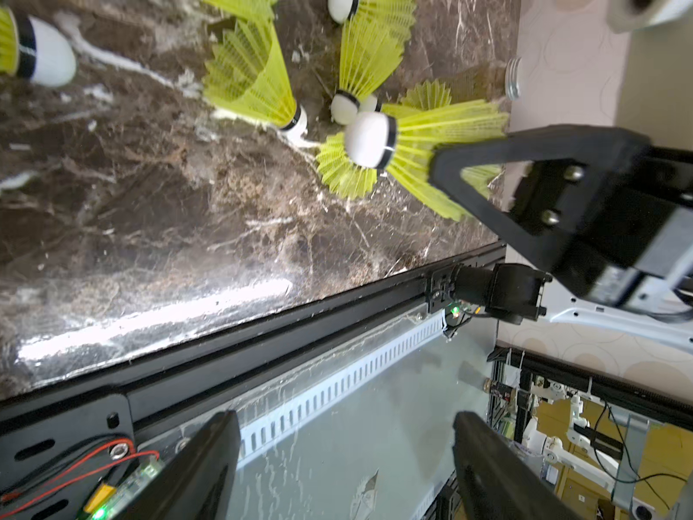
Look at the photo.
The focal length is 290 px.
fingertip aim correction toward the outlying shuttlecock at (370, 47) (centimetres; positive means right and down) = 2, -13
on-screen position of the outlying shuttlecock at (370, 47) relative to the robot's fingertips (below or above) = above
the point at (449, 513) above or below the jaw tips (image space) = below
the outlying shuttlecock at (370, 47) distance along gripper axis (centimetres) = 26
